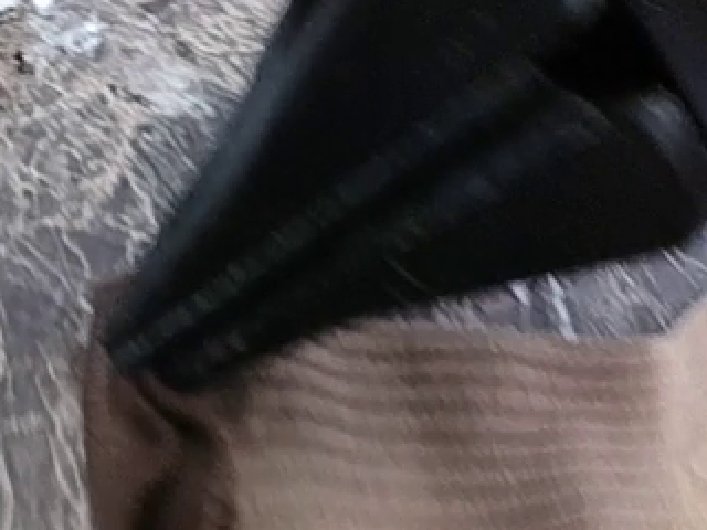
the spot at pixel (40,173) observed depth	14.4 cm
the spot at pixel (51,149) depth value	14.9 cm
measured depth of the spot at pixel (3,447)	10.6 cm
the spot at pixel (272,171) depth	8.0 cm
distance from the spot at pixel (51,149) to the spot at pixel (405,221)	9.7 cm
the spot at pixel (405,221) compared to the spot at pixel (12,43), nearer	The spot at pixel (405,221)
